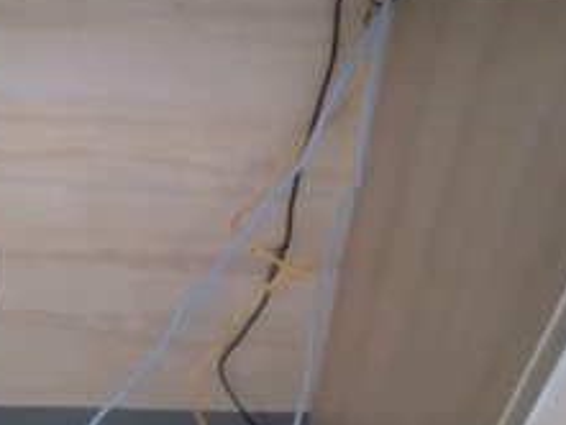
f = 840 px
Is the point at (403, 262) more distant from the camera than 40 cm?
yes

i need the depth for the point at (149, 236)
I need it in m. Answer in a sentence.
The point at (149, 236) sits 1.041 m from the camera.

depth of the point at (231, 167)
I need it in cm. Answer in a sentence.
The distance between the lens and the point at (231, 167) is 97.5 cm.

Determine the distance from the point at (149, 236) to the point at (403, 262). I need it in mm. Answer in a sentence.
A straight line from the point at (149, 236) to the point at (403, 262) would be 392 mm long.

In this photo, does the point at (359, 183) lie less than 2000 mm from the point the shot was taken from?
yes

